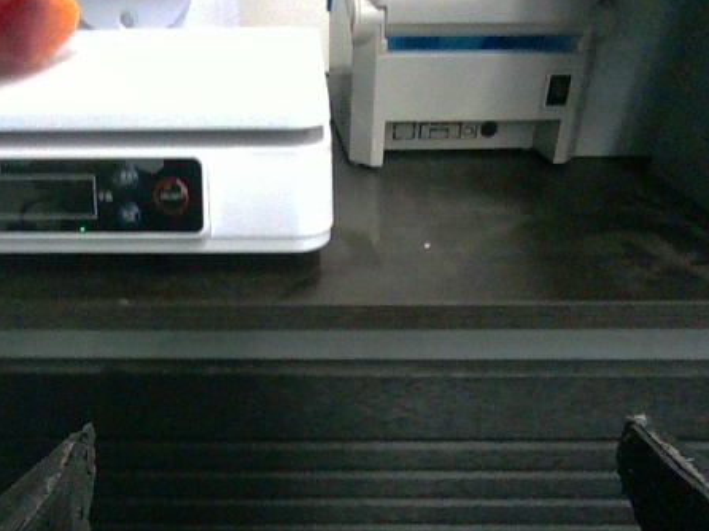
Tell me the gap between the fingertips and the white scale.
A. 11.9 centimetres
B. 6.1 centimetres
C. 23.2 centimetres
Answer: C
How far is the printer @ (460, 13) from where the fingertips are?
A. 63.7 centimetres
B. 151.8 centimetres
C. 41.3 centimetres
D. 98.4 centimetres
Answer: C
